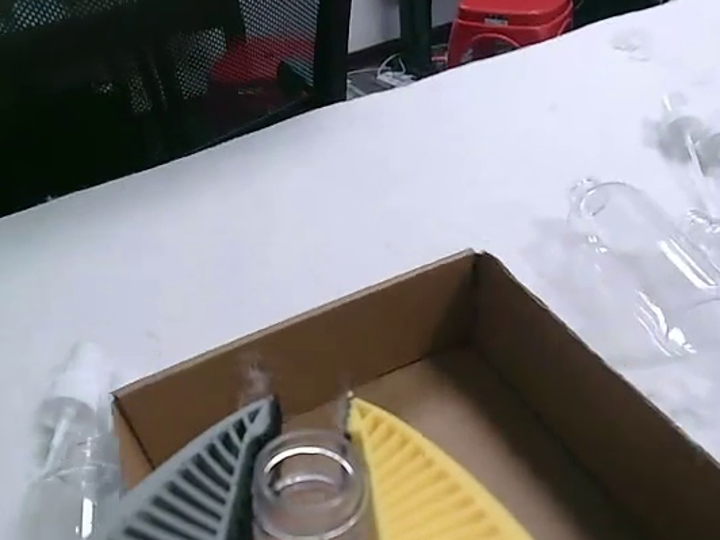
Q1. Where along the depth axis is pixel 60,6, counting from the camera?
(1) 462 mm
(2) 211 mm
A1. 1

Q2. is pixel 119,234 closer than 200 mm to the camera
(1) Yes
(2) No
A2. 2

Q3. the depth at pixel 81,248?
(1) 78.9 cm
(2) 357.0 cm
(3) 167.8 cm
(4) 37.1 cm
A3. 4

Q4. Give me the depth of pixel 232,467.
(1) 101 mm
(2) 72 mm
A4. 1

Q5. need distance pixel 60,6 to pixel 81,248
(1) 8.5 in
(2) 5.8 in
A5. 1

